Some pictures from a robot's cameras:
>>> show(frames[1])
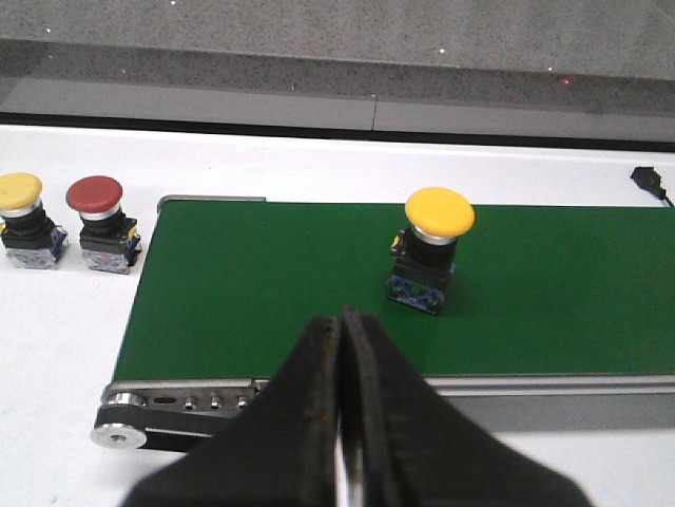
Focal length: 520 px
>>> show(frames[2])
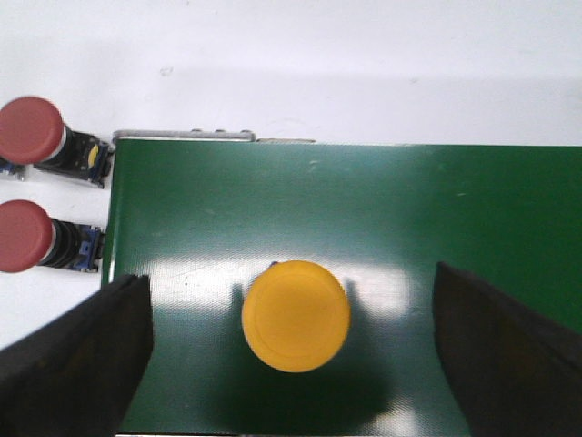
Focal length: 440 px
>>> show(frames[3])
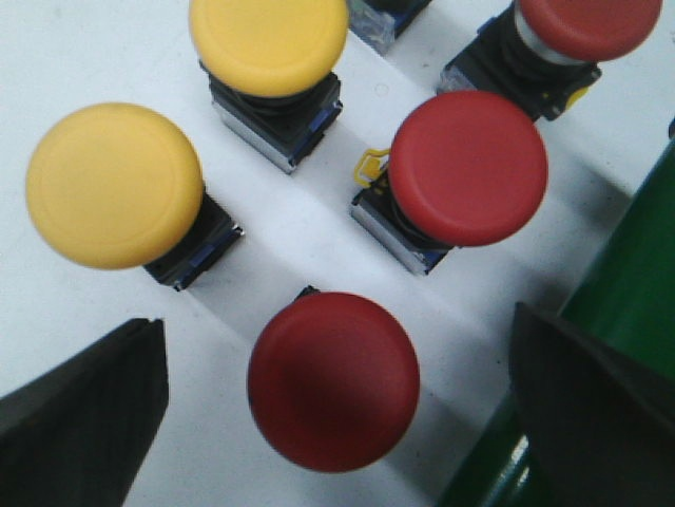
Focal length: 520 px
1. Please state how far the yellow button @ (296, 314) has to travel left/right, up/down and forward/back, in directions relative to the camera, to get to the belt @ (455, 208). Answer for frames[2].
3.3 inches right, 1.3 inches up, 3.5 inches forward
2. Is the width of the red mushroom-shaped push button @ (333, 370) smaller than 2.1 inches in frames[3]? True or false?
True
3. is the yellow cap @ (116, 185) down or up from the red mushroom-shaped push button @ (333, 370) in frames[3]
Up
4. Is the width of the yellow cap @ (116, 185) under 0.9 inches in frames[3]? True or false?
False
